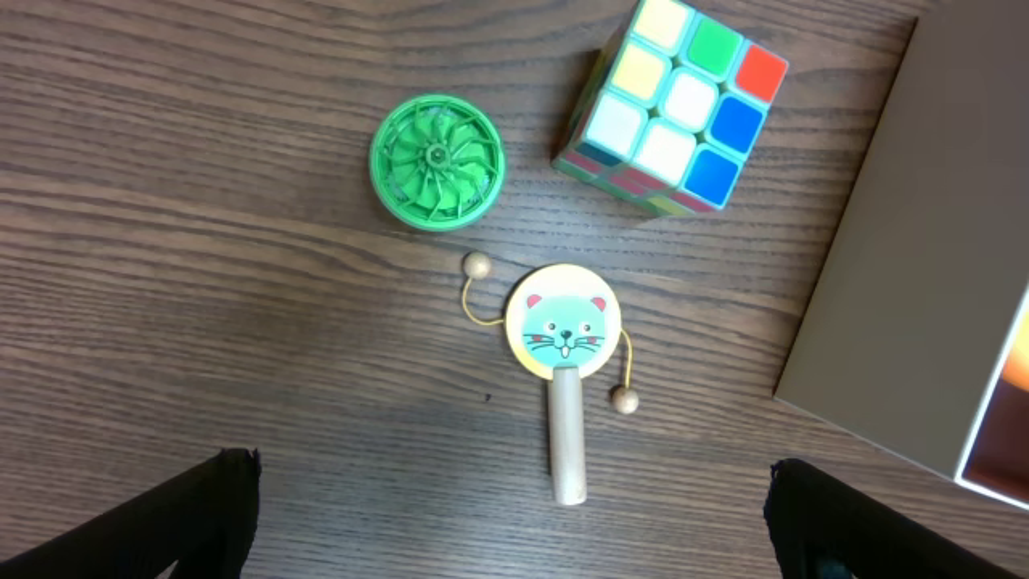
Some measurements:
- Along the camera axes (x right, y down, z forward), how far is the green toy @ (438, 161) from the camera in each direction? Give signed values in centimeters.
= -3.0, -4.9, 19.7
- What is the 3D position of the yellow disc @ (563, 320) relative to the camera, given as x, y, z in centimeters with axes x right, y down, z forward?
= 2.0, 1.3, 22.3
